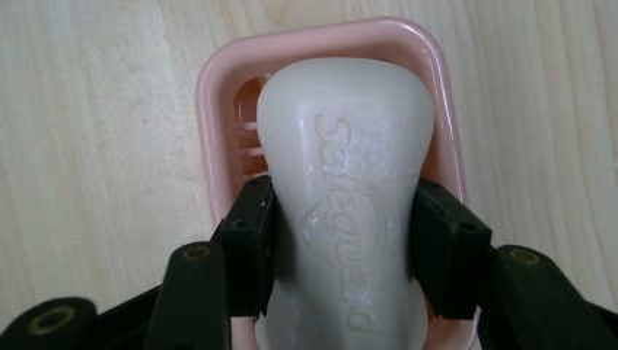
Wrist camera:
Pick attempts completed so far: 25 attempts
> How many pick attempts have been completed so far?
A total of 25 attempts have been completed so far.
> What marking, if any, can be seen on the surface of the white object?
Raised or embossed lettering runs along its length.
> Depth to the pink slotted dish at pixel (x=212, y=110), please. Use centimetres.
10.4 centimeters
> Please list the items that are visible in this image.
White soap bar, pink dish, black gripper fingers, wooden surface
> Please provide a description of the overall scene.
A white bar of soap with a narrowed middle rests in a pink dish on a light wood-grain surface. Black gripper fingers are positioned on either side of the soap.
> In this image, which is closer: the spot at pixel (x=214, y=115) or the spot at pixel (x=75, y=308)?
the spot at pixel (x=75, y=308)
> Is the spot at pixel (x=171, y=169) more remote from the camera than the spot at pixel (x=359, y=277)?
yes
